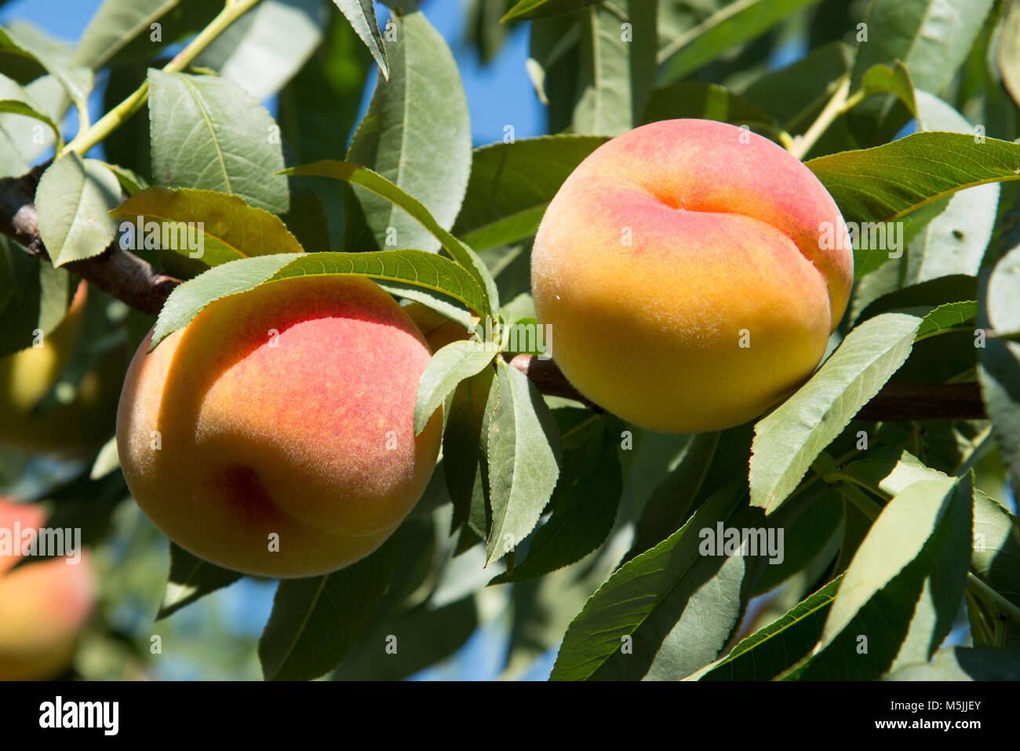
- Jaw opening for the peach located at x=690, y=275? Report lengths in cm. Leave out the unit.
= 7.2
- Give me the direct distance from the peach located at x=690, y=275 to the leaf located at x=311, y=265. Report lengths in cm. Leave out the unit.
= 8.6
